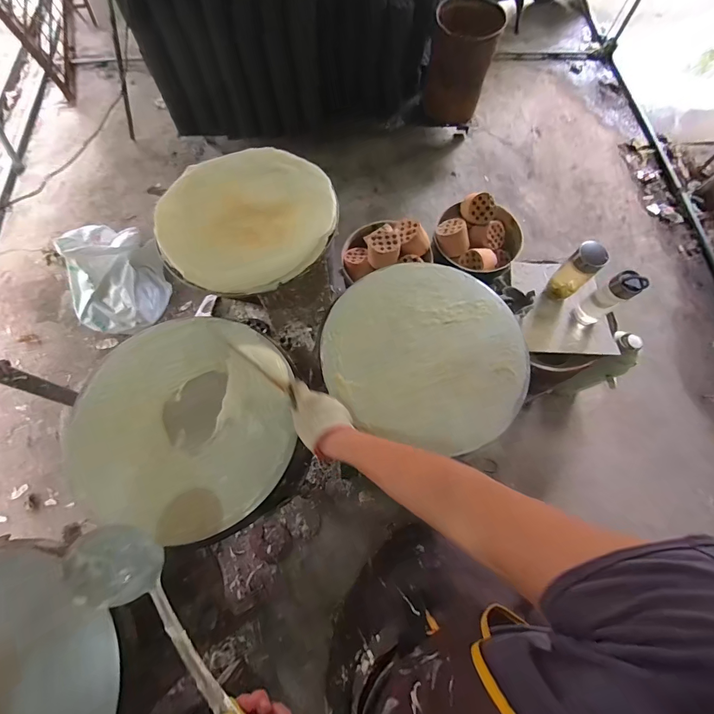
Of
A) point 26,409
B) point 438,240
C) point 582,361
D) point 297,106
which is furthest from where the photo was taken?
point 297,106

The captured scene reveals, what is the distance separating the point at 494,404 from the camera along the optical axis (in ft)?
2.129

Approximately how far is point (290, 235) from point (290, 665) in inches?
53.72

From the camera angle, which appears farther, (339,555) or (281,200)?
(339,555)

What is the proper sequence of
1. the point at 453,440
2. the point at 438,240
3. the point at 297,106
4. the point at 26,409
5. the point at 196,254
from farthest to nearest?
the point at 297,106
the point at 26,409
the point at 438,240
the point at 196,254
the point at 453,440

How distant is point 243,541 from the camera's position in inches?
52.66

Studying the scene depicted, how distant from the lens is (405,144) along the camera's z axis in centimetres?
199.4

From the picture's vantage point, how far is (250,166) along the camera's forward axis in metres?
0.819

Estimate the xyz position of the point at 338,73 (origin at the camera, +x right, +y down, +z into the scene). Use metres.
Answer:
(-0.090, -1.406, 1.812)

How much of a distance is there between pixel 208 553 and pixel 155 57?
6.498 feet

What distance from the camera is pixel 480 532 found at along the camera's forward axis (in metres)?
0.340

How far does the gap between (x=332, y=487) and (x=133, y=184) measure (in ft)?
6.330

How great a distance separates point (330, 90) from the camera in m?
1.682

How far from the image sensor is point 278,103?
171.1 centimetres

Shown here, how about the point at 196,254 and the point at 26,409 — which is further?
the point at 26,409

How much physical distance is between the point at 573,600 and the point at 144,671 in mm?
672

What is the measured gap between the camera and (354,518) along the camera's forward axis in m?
1.347

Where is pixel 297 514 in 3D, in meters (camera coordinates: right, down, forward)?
(-0.221, 0.584, 1.358)

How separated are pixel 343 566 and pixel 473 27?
2.342 metres

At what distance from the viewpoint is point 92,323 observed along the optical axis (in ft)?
5.046

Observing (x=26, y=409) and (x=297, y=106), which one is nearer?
(x=26, y=409)

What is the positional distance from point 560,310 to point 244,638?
4.852 ft

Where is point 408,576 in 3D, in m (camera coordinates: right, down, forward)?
(0.086, 0.368, 0.613)
